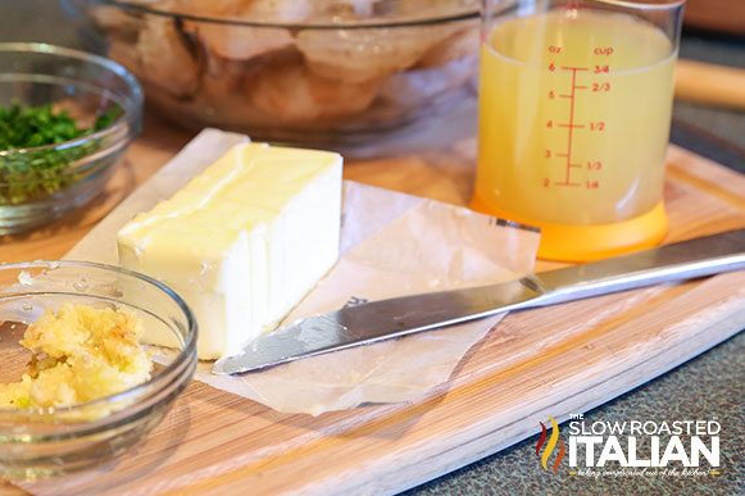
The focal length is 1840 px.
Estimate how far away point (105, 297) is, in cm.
52.7
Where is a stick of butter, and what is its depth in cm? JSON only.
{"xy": [241, 239], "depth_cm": 52.3}
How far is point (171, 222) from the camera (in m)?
0.533
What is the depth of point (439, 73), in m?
0.625
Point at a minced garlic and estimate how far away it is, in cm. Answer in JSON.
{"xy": [73, 359], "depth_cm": 49.7}
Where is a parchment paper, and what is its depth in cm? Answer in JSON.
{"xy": [362, 272], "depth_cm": 57.2}
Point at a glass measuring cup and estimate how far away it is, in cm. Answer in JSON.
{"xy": [575, 86], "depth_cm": 56.1}
